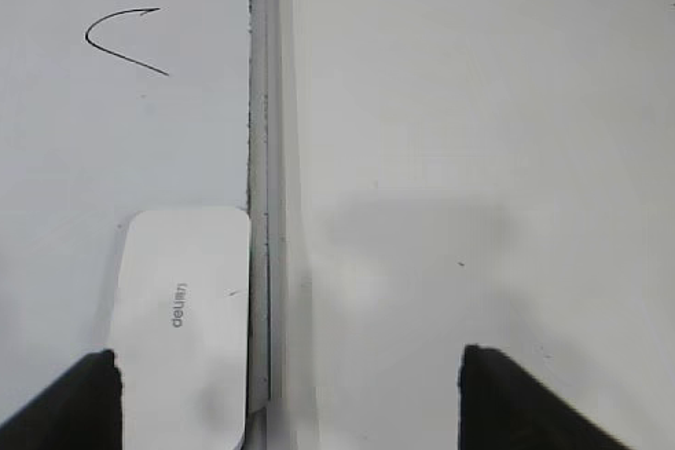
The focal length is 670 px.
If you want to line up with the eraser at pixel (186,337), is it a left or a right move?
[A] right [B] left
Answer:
[B]
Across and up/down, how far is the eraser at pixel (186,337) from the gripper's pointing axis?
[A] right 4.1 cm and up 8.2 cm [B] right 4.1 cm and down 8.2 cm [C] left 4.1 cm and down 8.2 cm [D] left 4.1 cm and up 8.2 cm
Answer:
[C]
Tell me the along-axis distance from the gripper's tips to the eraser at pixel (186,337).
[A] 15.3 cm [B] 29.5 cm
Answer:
[A]
